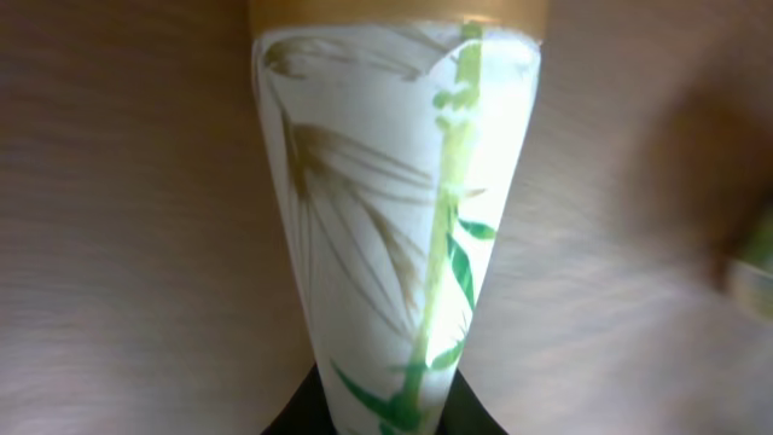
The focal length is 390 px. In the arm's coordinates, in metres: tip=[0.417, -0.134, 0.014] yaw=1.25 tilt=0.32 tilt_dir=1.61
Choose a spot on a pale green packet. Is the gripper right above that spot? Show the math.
Pale green packet: pixel (753, 267)
Spot straight below the gripper: (360, 305)
Error right in the picture ≈ 0.172 m
Error up in the picture ≈ -0.010 m (measured parallel to the ground, though from here the point appears above the landing spot)
Picture right, in the arm's axes = (cos(yaw), sin(yaw)) = (cos(1.25), sin(1.25)) = (0.315, 0.949)
Picture up, in the arm's axes = (-sin(yaw), cos(yaw)) = (-0.949, 0.315)
Move = error right · picture right + error up · picture up = 0.172 · (0.315, 0.949) + (-0.010) · (-0.949, 0.315) = (0.064, 0.160) m
New position = tip + move = (0.417, -0.134) + (0.064, 0.160) = (0.481, 0.026) m
Length of the move = √(0.064² + 0.160²) = 0.172 m
Lined up (within 0.02 m)? 0.172 ≥ 0.02, so no
